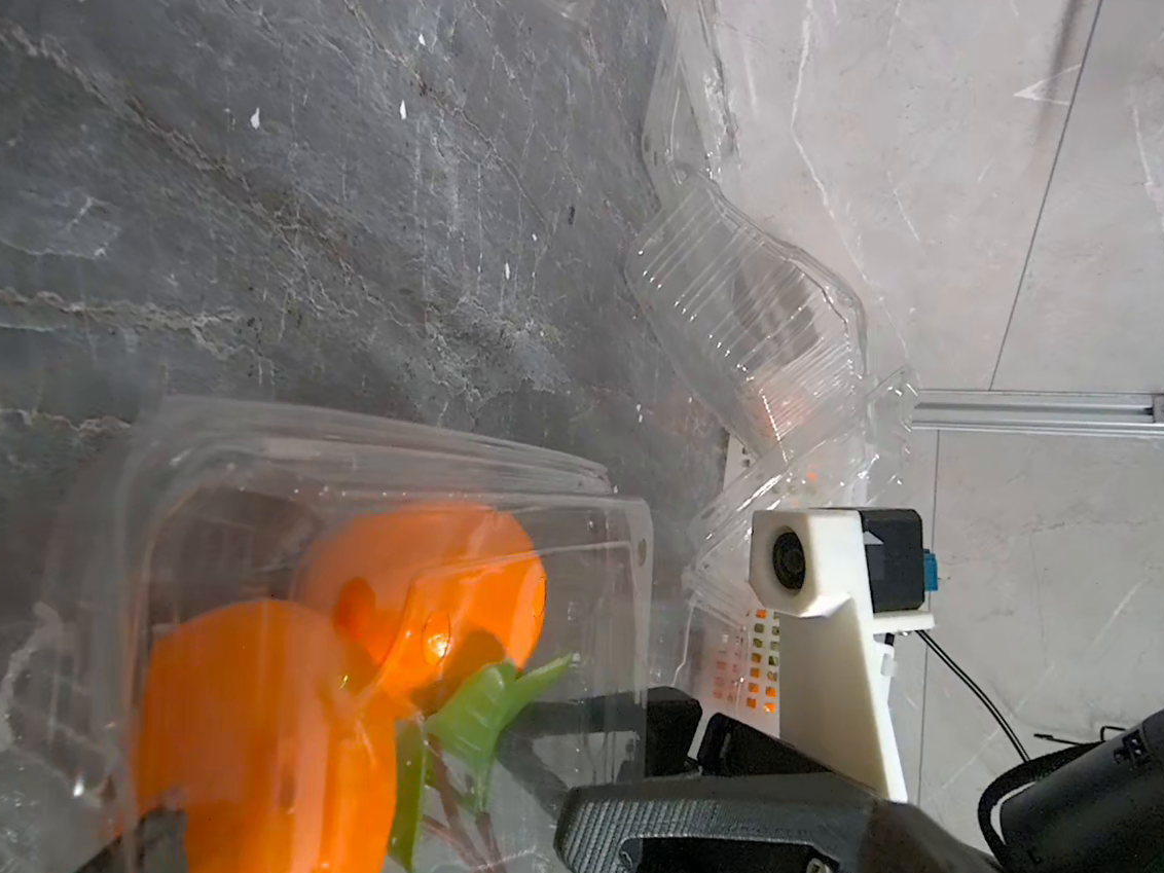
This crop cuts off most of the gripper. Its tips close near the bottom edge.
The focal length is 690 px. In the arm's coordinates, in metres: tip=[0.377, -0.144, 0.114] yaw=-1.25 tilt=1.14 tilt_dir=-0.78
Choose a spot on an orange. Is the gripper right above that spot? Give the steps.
Orange: at (263, 743)
Where the gripper would land: (320, 792)
Offset right in the picture: about -0.006 m
Offset up in the picture: about 0.008 m
Picture right, in the arm's axes = (cos(yaw), sin(yaw)) = (cos(-1.25), sin(-1.25)) = (0.315, -0.949)
Picture up, in the arm's axes = (-sin(yaw), cos(yaw)) = (0.949, 0.315)
Move = offset right * picture right + offset up * picture up = -0.006 * (0.315, -0.949) + 0.008 * (0.949, 0.315) = (0.006, 0.008) m
Goal = tip + move = (0.377, -0.144) + (0.006, 0.008) = (0.383, -0.136) m
Length of the move = sqrt(0.006^2 + 0.008^2) = 0.010 m
Lined up (within 0.02 m)? 0.010 < 0.02, so yes
